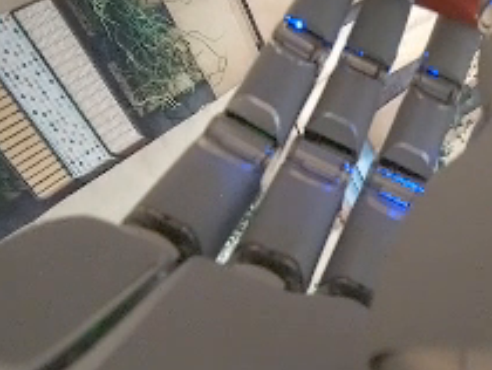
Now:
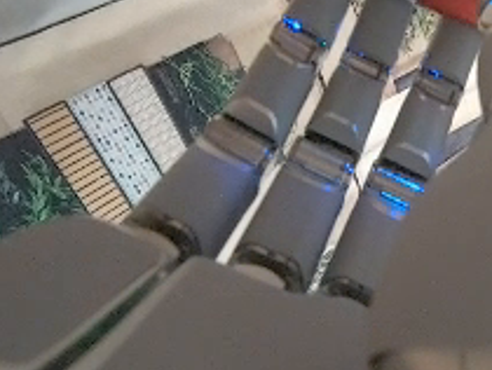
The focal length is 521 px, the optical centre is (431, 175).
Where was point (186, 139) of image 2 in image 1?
[105, 76]
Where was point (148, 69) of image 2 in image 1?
out of view
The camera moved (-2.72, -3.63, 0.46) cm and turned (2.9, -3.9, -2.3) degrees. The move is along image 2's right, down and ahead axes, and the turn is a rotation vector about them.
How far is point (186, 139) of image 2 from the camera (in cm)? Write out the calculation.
Same point in image 1: (105, 76)
Lens distortion: small, but non-square pixels can throw off triangulation
Estimated depth: about 45.8 cm
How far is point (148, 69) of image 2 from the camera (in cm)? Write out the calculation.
Same point in image 1: out of view, so can't triangulate
Estimated depth: about 43.1 cm
